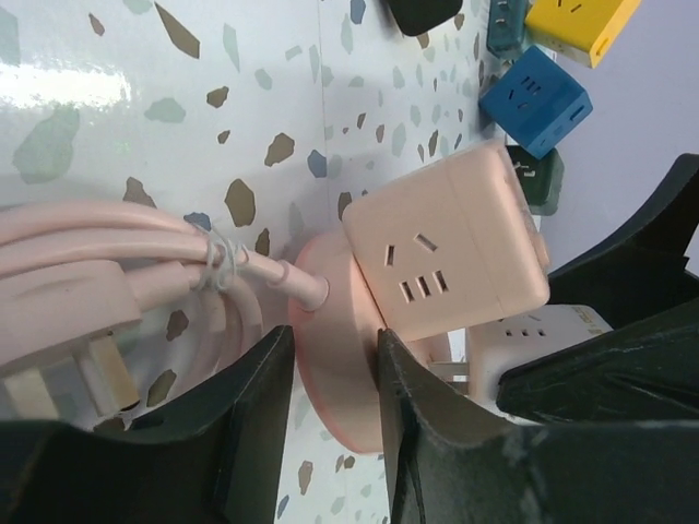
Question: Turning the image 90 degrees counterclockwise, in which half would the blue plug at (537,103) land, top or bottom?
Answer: top

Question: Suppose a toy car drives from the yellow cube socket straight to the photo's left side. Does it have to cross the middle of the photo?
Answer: yes

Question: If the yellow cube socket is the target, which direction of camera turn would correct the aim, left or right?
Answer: right

